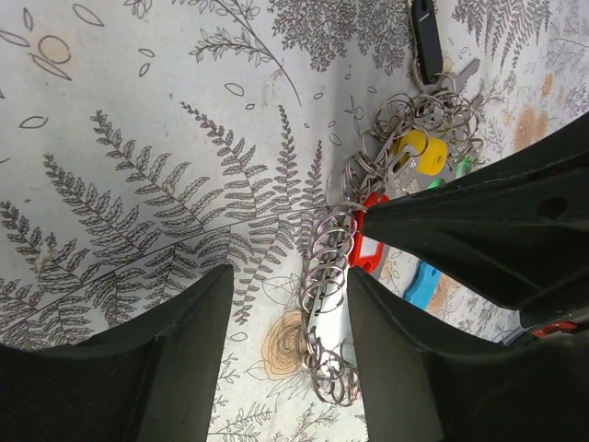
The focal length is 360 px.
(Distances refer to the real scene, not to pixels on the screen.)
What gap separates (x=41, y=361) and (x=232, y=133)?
0.112m

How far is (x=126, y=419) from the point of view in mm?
62

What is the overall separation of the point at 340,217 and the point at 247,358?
3.35 inches

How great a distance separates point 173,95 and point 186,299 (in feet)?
0.231

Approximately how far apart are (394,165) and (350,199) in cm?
3.4

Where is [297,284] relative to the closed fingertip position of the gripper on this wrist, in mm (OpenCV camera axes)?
(4, 11, 34)

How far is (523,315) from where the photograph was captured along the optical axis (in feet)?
0.517

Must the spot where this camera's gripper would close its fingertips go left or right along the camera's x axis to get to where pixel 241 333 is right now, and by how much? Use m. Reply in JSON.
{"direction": "left", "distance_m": 0.022}

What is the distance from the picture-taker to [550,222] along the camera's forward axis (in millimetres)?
118

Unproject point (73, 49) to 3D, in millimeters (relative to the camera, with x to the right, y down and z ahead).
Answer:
(-65, -51, 103)

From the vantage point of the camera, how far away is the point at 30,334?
0.369 feet

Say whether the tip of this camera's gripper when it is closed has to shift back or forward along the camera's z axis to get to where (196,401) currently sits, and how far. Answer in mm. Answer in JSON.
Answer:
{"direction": "back", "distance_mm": 52}

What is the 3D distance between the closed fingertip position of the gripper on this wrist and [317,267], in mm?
42

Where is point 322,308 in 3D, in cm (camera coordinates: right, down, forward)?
(1.4, 4.6, 19.8)

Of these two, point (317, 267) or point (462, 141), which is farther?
point (462, 141)

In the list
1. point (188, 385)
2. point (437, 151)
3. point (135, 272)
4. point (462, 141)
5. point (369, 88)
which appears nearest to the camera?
point (188, 385)

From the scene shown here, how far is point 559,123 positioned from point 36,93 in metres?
0.454

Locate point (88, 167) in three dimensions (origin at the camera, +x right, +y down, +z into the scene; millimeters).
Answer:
(-66, -18, 112)

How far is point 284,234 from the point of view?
17.0 centimetres

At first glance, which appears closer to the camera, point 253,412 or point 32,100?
point 32,100

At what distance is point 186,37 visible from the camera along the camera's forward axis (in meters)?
0.122

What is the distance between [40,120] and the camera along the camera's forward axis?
0.102 m

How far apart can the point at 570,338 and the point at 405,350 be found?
4.1 centimetres

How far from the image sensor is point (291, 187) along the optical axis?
16.6 centimetres

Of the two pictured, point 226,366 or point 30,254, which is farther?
point 226,366

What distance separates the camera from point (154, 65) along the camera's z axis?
4.62 inches

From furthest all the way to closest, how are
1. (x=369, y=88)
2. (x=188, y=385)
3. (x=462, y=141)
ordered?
(x=462, y=141), (x=369, y=88), (x=188, y=385)
